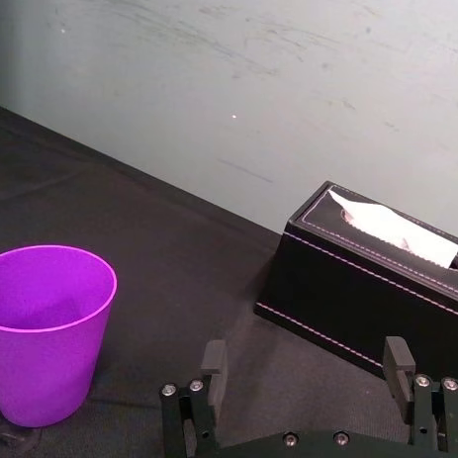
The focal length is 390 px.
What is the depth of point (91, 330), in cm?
18.3
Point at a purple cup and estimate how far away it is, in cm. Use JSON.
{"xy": [36, 302], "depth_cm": 21.8}
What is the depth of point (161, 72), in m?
0.734
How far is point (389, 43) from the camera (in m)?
0.592
